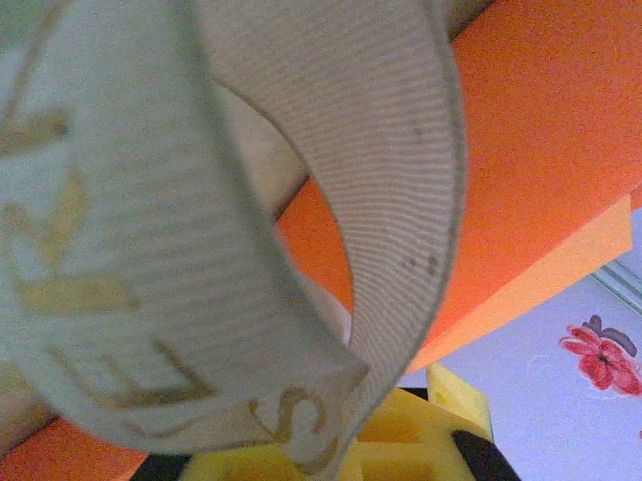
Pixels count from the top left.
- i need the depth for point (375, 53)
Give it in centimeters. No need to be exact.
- 6 centimeters
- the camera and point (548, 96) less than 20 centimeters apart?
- yes
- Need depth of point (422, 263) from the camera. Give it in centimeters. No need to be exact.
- 6 centimeters
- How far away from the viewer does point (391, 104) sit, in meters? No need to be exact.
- 0.06 meters
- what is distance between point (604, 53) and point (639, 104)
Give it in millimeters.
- 15 millimeters
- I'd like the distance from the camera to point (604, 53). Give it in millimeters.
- 95 millimeters
